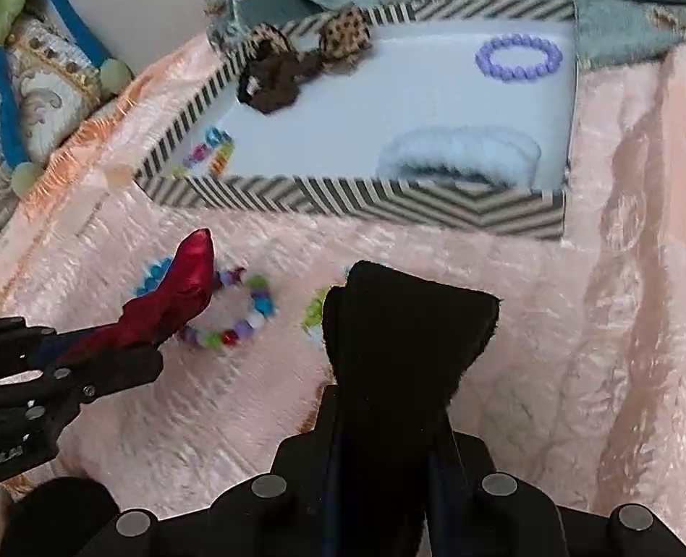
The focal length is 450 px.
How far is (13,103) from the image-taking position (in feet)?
1.891

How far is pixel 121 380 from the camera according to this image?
6.59 inches

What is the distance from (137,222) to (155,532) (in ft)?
1.095

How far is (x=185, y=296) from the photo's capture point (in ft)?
0.580

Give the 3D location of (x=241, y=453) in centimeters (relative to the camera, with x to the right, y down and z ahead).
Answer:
(-4.9, 8.3, 19.8)

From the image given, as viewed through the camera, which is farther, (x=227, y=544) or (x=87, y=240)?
(x=87, y=240)

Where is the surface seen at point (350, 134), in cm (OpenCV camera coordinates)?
(0.5, -10.7, 31.8)

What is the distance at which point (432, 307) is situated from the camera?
0.384ft

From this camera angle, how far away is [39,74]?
2.071 feet

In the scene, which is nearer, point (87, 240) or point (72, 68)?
point (87, 240)

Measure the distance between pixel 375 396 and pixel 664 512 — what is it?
0.368 feet

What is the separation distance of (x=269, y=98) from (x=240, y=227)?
5.64 inches

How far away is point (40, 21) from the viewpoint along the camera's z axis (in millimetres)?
676

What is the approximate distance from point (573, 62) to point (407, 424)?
1.010 ft

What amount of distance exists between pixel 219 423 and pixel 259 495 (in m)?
0.149

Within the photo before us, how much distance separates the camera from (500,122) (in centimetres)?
26.9

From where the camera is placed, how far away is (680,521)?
108mm

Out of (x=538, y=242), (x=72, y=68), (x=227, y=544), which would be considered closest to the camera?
(x=227, y=544)

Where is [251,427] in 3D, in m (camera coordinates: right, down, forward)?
(-0.045, 0.072, 0.205)

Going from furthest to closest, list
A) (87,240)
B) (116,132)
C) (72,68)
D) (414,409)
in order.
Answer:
(72,68), (116,132), (87,240), (414,409)

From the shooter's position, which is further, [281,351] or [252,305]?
[252,305]

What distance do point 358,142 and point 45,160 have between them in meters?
0.647

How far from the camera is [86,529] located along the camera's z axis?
0.698 feet
